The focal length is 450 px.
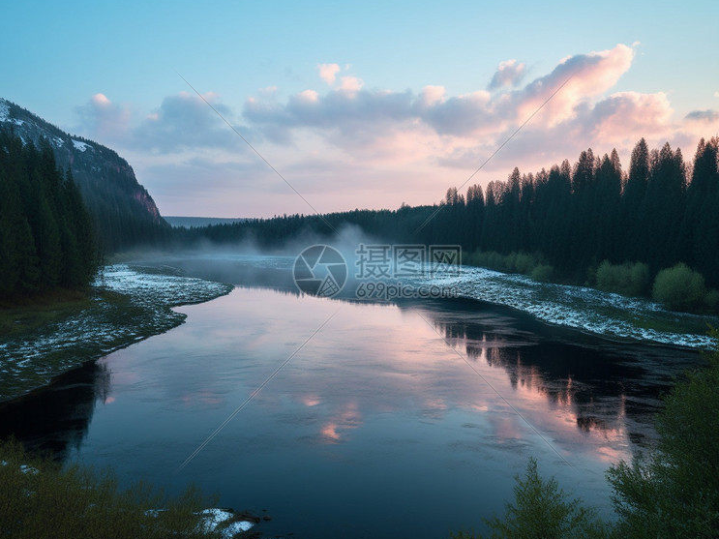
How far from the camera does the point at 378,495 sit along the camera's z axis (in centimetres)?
1429

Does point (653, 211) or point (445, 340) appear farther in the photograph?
point (653, 211)

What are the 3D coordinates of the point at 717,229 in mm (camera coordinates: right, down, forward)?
(41970, -4628, 51623)

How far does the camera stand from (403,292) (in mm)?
71824

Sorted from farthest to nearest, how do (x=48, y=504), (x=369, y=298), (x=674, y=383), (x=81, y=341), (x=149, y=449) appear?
(x=369, y=298) > (x=81, y=341) > (x=674, y=383) > (x=149, y=449) > (x=48, y=504)

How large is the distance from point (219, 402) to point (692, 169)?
271 ft

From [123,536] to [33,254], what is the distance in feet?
159

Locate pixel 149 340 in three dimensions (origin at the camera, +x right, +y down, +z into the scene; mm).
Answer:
(-16560, 5606, 36497)

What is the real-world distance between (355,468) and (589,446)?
9.37 m

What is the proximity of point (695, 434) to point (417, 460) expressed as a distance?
8.97 metres

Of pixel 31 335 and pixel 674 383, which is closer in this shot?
pixel 674 383

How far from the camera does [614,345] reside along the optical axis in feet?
113

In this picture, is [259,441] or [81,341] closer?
[259,441]

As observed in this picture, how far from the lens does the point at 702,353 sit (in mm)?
30422

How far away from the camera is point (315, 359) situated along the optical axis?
31109 mm

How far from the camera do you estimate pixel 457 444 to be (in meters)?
18.0

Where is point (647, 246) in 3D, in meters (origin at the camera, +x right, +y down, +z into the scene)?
(41.82, -3.34, 64.22)

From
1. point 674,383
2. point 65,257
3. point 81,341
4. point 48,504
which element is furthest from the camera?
point 65,257

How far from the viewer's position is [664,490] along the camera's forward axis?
10552 mm

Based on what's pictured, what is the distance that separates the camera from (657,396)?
22.8 m

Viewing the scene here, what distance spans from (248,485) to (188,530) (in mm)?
4862

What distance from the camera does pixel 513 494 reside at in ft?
46.9

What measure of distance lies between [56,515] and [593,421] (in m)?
20.0
